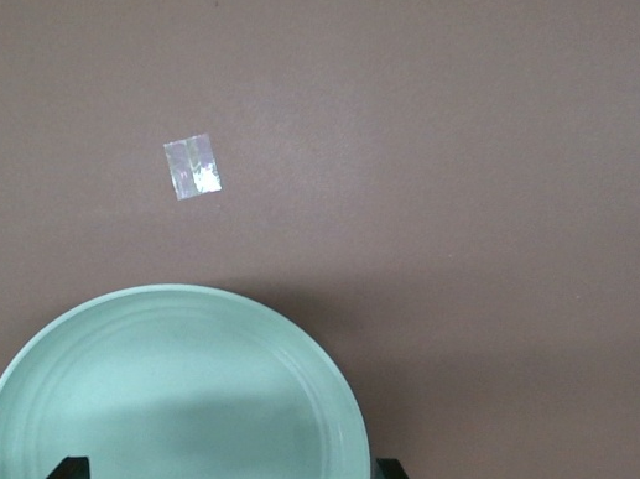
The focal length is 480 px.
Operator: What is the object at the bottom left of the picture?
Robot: A pale green plate
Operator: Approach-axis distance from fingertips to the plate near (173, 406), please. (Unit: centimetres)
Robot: 9.3
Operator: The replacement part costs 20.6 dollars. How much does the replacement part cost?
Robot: The replacement part costs 20.6 dollars.
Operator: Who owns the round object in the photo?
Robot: Can't tell from the photo
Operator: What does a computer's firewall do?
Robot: It monitors network traffic and blocks connections that aren't allowed.
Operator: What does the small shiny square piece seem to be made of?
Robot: It seems to be made of thin, shiny plastic film or foil.
